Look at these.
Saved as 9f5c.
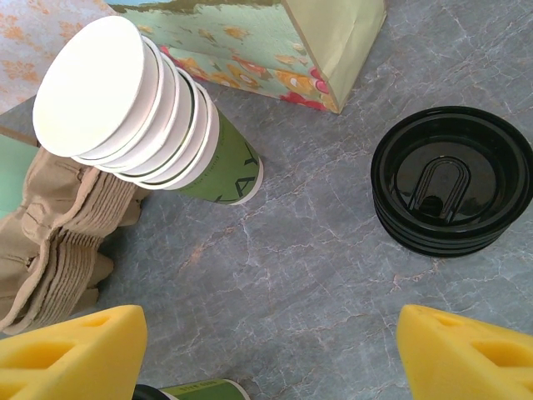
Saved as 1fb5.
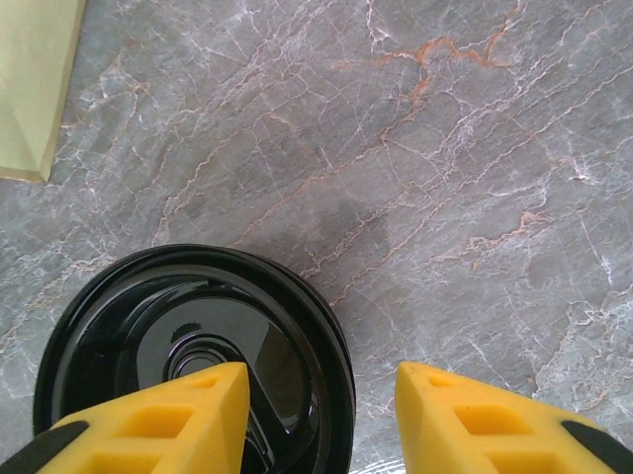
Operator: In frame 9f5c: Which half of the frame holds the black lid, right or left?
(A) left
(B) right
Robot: B
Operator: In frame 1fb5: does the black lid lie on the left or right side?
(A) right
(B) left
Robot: B
